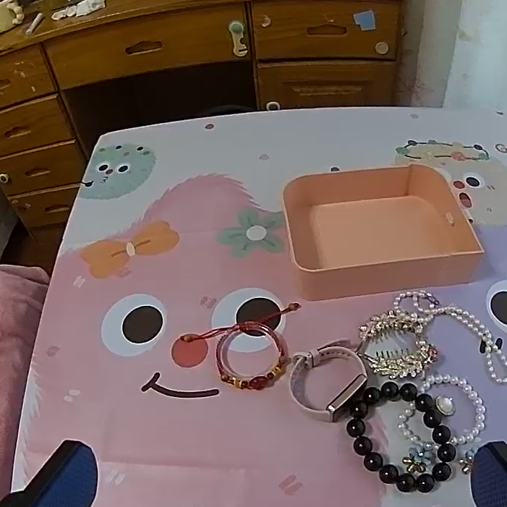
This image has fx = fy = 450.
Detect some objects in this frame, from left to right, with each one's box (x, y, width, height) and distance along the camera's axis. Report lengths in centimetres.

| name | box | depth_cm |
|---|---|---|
| red string bracelet | [182, 303, 118, 88] | 40.5 |
| orange plastic tray | [283, 166, 201, 134] | 45.9 |
| black bead bracelet | [346, 381, 110, 112] | 35.0 |

